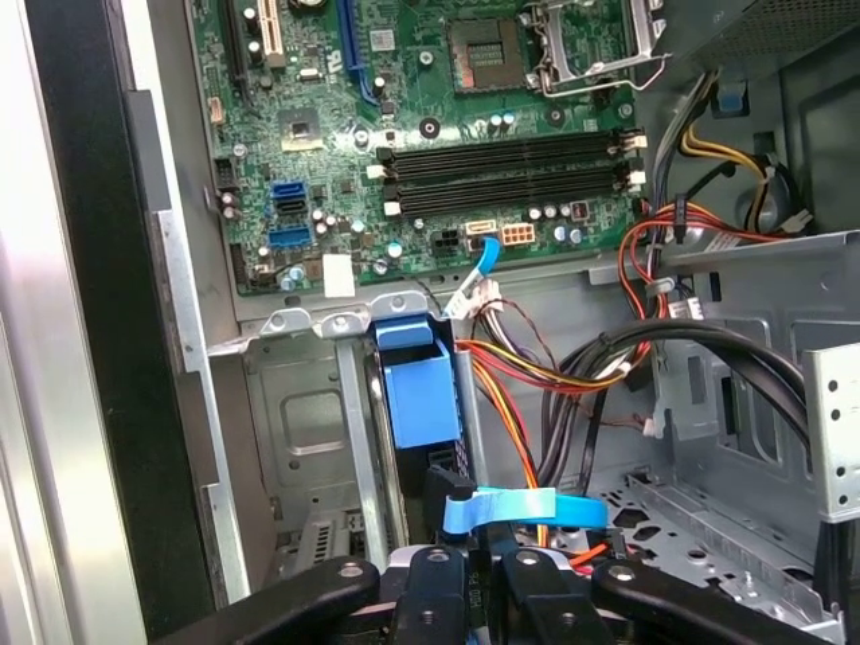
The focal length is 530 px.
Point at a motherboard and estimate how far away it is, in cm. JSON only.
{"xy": [386, 133], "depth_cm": 30.4}
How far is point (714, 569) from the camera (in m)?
0.237
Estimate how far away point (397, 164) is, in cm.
29.9
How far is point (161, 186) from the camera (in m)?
0.145
